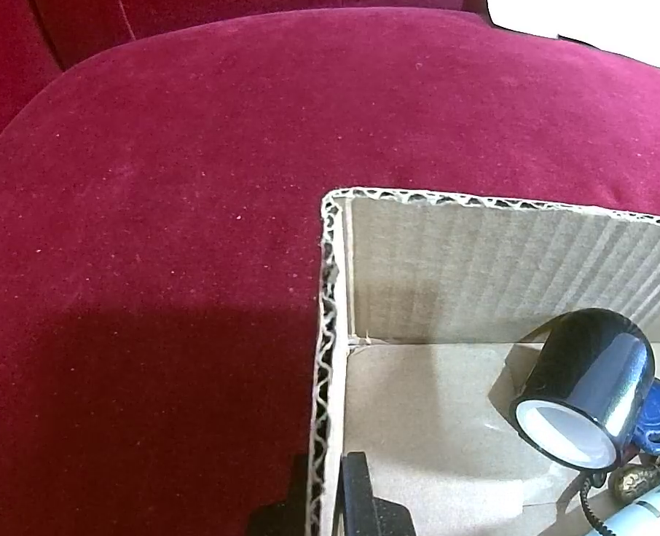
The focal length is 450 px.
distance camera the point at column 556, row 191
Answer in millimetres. 201 mm
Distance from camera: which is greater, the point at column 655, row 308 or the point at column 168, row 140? the point at column 168, row 140
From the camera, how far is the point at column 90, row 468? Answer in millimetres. 135 mm
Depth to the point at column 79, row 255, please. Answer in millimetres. 190 mm
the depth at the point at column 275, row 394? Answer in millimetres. 149 mm
